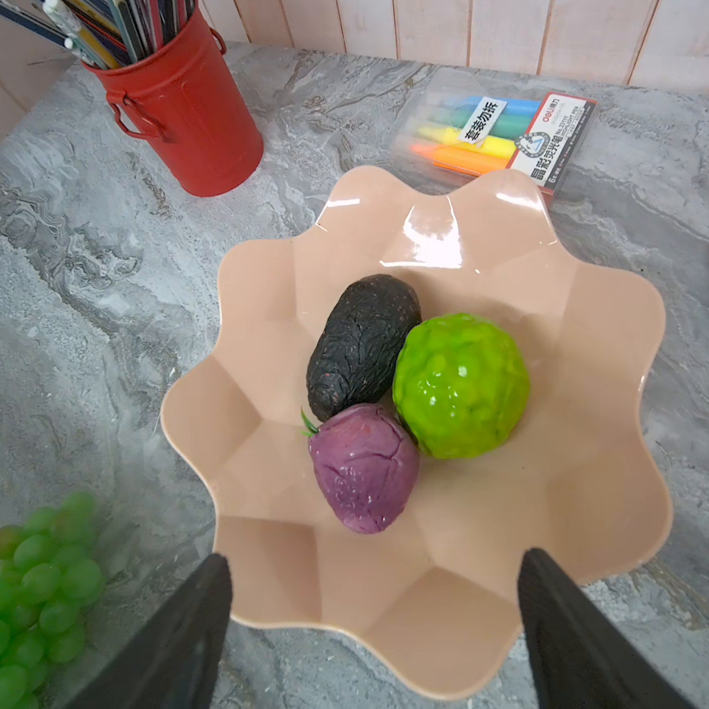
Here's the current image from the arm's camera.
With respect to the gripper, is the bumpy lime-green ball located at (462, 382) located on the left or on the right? Right.
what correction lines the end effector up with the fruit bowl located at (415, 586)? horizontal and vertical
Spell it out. Right twenty-four millimetres, then down ninety-three millimetres.
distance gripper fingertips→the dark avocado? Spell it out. One hundred forty-three millimetres.
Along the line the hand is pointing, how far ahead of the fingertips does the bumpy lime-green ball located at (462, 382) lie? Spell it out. Ninety-one millimetres.
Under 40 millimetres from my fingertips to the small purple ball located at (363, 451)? Nope.
